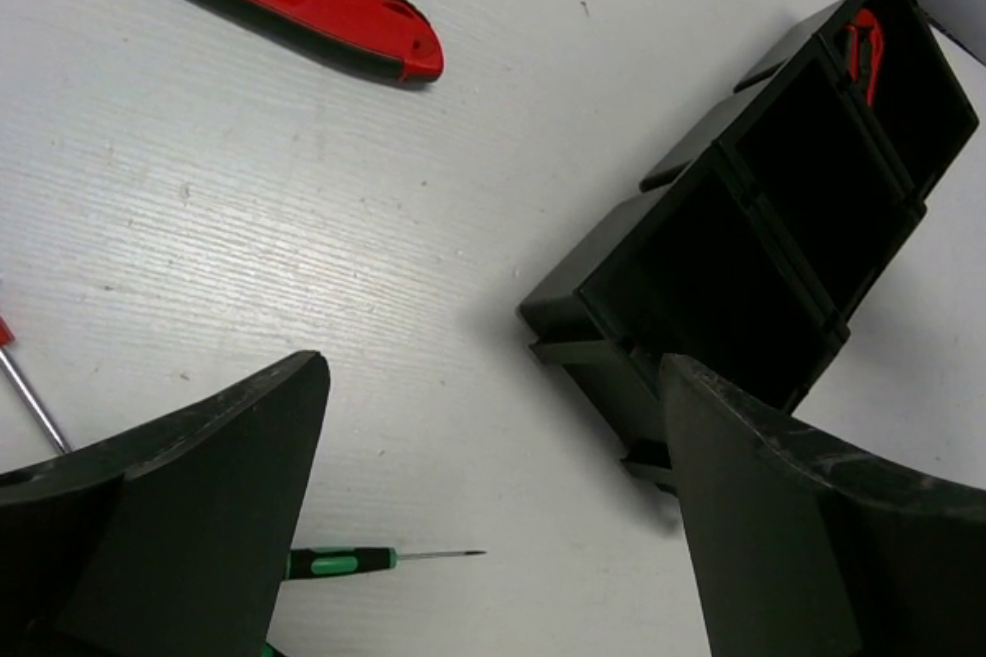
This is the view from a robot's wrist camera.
[request] the depth at the thin green-and-black screwdriver at pixel x=354, y=560 in centimeters?
[reply] 29 cm
[request] Relative to the hand, does the thin green-and-black screwdriver at pixel x=354, y=560 fall on the left or right?
[reply] Left
